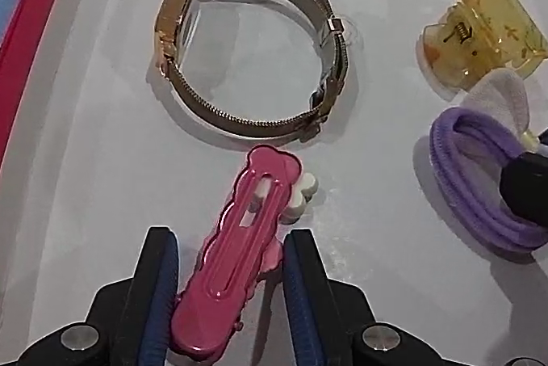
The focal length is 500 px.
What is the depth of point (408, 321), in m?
0.119
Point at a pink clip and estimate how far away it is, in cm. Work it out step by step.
Pixel: (244, 248)
Edge pixels: (206, 239), (270, 271)
Size in the image = sqrt((270 - 206)**2 + (271 - 239)**2) = 72 px
Physical size ~ 1.8 cm
Depth = focal length * physical size / size in the image = 500 * 1.8 / 72 = 12.5 cm
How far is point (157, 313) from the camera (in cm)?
9.1
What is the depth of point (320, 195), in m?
0.136
